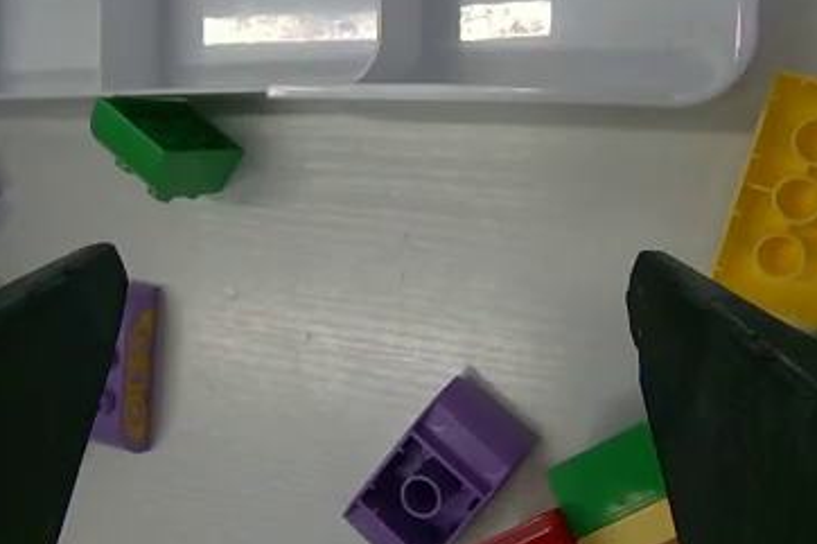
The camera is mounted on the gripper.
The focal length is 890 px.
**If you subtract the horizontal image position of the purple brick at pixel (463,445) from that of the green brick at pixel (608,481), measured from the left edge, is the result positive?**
yes

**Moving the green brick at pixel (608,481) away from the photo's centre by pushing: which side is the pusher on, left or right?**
left

